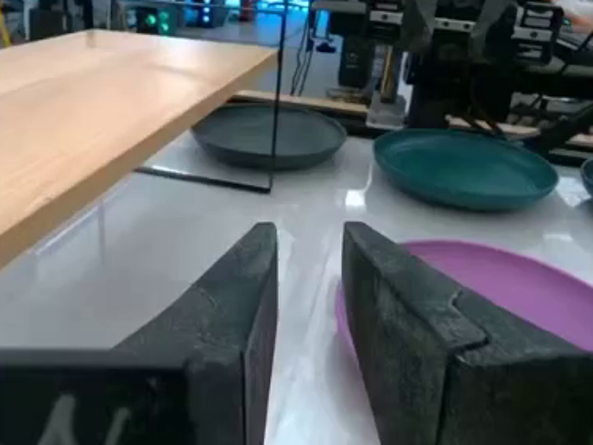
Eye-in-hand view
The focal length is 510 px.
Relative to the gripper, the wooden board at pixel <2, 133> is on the left.
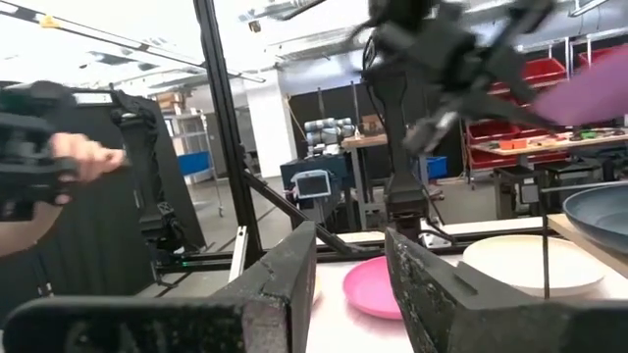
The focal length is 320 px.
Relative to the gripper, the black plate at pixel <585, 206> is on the right.
